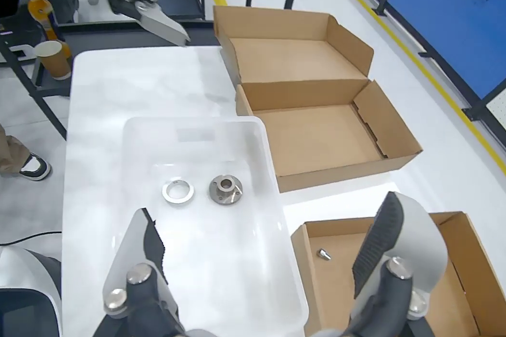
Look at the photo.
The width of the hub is 5.4 cm.
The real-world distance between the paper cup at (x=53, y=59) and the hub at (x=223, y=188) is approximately 69.0 cm.
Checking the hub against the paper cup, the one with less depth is the hub.
